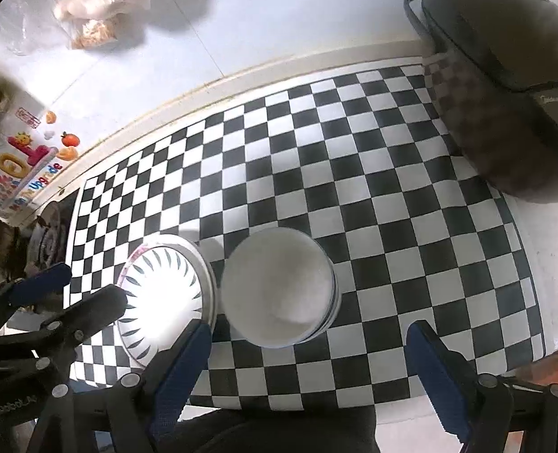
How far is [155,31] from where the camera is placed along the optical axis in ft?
1.18

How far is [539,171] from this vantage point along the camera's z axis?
0.18 m

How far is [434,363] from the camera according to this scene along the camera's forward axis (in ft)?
0.24

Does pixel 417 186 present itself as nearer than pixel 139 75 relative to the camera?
Yes

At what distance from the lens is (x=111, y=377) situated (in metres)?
0.40

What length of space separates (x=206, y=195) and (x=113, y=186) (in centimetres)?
29.9

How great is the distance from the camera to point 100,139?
584 millimetres

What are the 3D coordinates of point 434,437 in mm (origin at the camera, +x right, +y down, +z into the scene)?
(583, 813, 713)

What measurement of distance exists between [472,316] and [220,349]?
1.083 feet

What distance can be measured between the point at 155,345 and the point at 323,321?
0.27 metres

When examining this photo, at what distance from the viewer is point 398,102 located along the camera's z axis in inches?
15.55

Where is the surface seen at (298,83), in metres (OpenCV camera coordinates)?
(0.031, -0.272, 0.478)

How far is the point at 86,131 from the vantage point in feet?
1.79

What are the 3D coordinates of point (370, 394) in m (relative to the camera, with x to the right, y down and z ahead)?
(0.103, 0.196, 0.268)

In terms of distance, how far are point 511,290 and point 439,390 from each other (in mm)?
295

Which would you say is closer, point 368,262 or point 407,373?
point 407,373

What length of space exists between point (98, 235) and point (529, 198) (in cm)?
77.7

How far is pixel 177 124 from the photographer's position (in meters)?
0.55

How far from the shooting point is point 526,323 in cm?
22.4

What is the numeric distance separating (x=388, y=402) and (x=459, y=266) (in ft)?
0.61

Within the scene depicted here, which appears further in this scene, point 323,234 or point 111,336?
point 111,336
